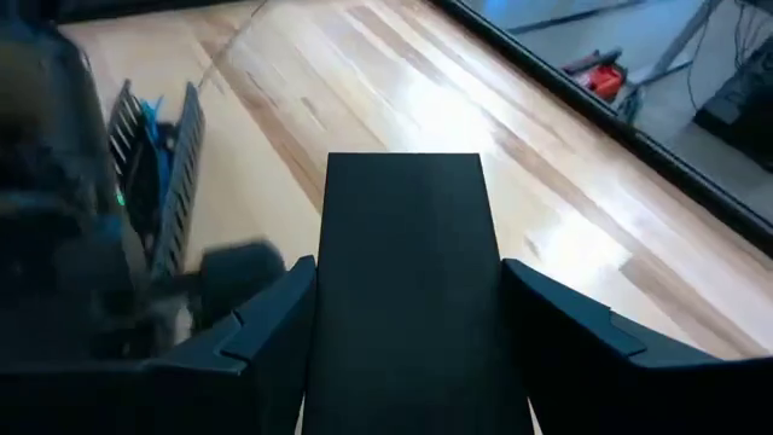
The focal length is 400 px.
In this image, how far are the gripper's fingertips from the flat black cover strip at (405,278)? 1.7 cm
